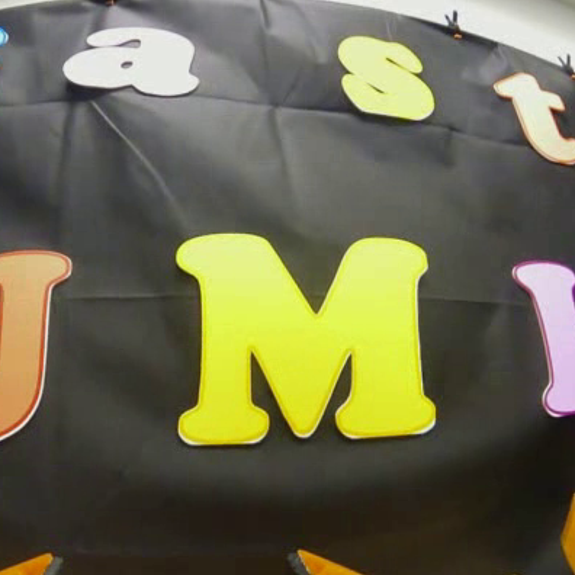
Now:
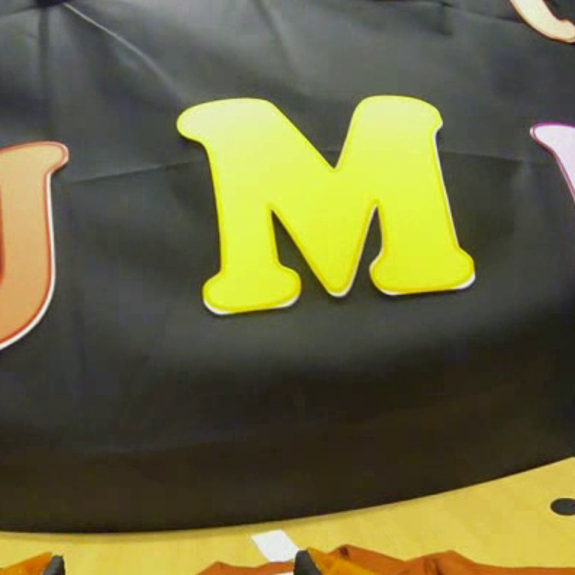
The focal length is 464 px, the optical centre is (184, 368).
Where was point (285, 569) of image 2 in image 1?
out of view
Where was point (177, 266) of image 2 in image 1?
[158, 394]
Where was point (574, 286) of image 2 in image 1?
[530, 428]
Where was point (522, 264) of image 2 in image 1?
[482, 407]
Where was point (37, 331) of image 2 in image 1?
[20, 435]
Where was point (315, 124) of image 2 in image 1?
[306, 263]
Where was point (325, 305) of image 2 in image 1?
[290, 444]
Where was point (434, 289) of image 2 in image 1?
[395, 434]
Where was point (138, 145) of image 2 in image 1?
[138, 270]
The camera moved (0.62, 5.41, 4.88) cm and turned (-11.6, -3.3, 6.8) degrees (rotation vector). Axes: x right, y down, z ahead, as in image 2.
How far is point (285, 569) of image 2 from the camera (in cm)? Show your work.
In image 1: out of view, so can't triangulate
Estimated depth ~ 52.1 cm
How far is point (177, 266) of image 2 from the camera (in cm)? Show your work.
In image 1: (158, 394)
Lens distortion: too large to triangulate
Estimated depth ~ 53.7 cm
